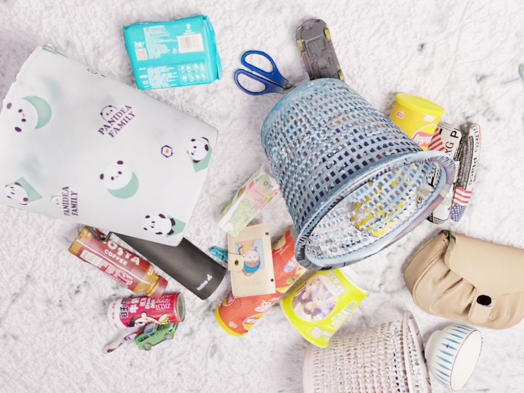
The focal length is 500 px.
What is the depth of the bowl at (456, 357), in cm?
89.8
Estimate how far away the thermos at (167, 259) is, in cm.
84.2
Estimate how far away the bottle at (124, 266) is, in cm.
86.6
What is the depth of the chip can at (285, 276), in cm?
86.1
